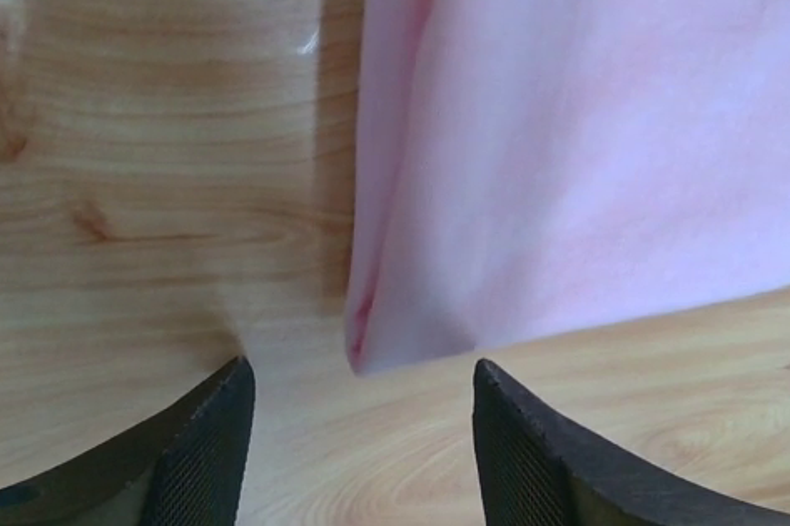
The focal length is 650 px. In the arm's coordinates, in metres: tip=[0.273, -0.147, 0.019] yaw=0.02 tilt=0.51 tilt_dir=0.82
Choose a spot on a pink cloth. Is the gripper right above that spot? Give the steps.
Pink cloth: at (623, 114)
Where the gripper would land: (352, 371)
Offset right in the image ≈ 0.053 m
Offset up in the image ≈ 0.059 m
Image right, in the arm's axes = (cos(yaw), sin(yaw)) = (cos(0.02), sin(0.02)) = (1.000, 0.020)
Image up, in the arm's axes = (-sin(yaw), cos(yaw)) = (-0.020, 1.000)
Move = offset right · image right + offset up · image up = 0.053 · (1.000, 0.020) + 0.059 · (-0.020, 1.000) = (0.052, 0.060) m
New position = tip + move = (0.273, -0.147) + (0.052, 0.060) = (0.325, -0.087) m
Length of the move = √(0.052² + 0.060²) = 0.079 m
Lined up (within 0.02 m)? 0.079 ≥ 0.02, so no
